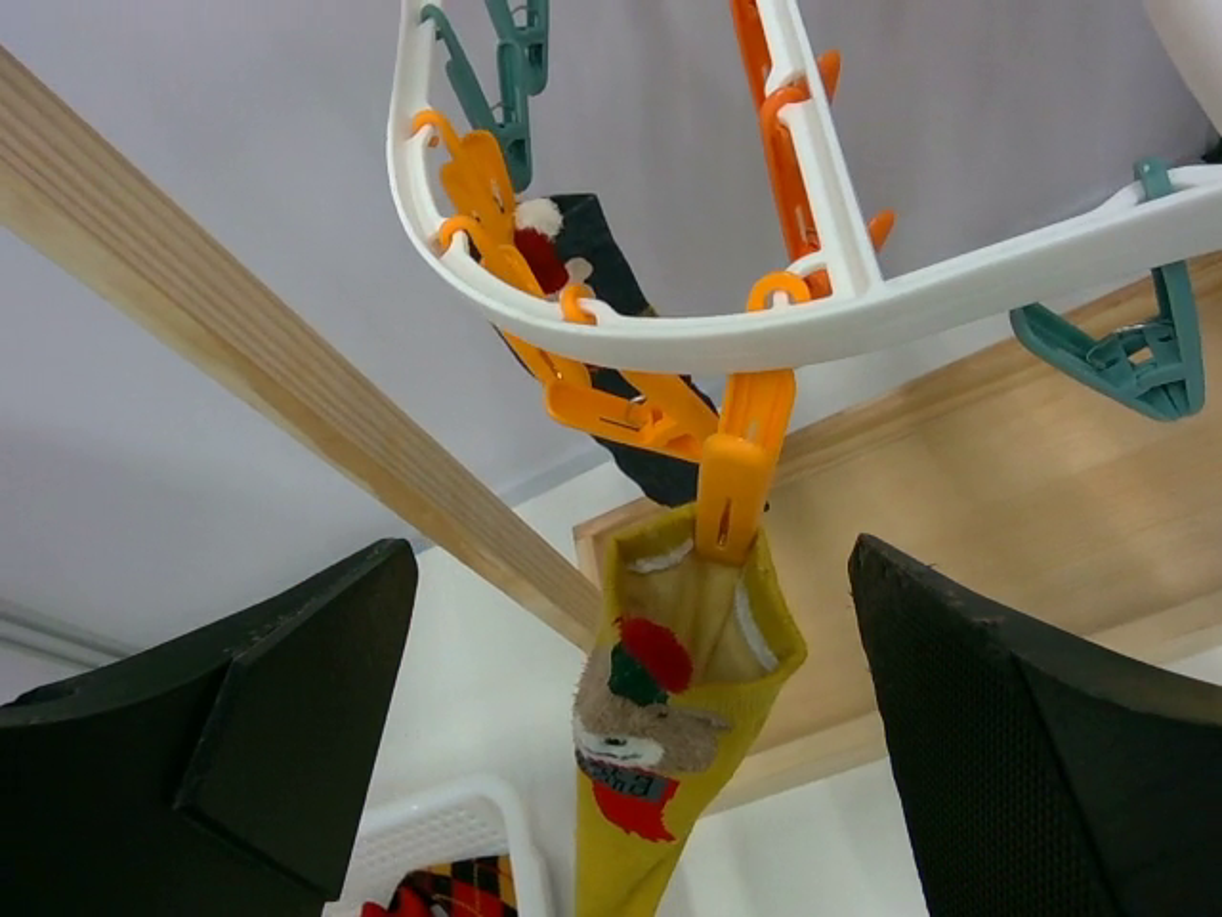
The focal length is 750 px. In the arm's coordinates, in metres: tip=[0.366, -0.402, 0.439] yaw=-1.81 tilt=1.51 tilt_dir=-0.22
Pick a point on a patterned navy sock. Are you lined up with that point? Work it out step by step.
Patterned navy sock: pixel (602, 251)
Spot straight below the gripper: (888, 862)
Error right in the picture ≈ -0.027 m
Error up in the picture ≈ 0.157 m
Picture right, in the arm's axes = (cos(yaw), sin(yaw)) = (cos(-1.81), sin(-1.81)) = (-0.237, -0.972)
Picture up, in the arm's axes = (-sin(yaw), cos(yaw)) = (0.972, -0.237)
Move = error right * picture right + error up * picture up = -0.027 * (-0.237, -0.972) + 0.157 * (0.972, -0.237) = (0.159, -0.011) m
Goal = tip + move = (0.366, -0.402) + (0.159, -0.011) = (0.525, -0.413) m
Length of the move = sqrt(0.159^2 + (-0.011)^2) = 0.159 m
Lined up (within 0.02 m)? 0.159 >= 0.02, so no
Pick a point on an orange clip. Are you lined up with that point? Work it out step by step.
Orange clip: pixel (730, 480)
Spot straight below the gripper: (888, 862)
Error right in the picture ≈ 0.017 m (measured in the arm's xy plane; from this camera angle, the point appears left of the landing spot)
Error up in the picture ≈ 0.027 m
Picture right, in the arm's axes = (cos(yaw), sin(yaw)) = (cos(-1.81), sin(-1.81)) = (-0.237, -0.972)
Picture up, in the arm's axes = (-sin(yaw), cos(yaw)) = (0.972, -0.237)
Move = error right * picture right + error up * picture up = 0.017 * (-0.237, -0.972) + 0.027 * (0.972, -0.237) = (0.022, -0.023) m
Goal = tip + move = (0.366, -0.402) + (0.022, -0.023) = (0.388, -0.425) m
Length of the move = sqrt(0.022^2 + (-0.023)^2) = 0.032 m
Lined up (within 0.02 m)? 0.032 >= 0.02, so no
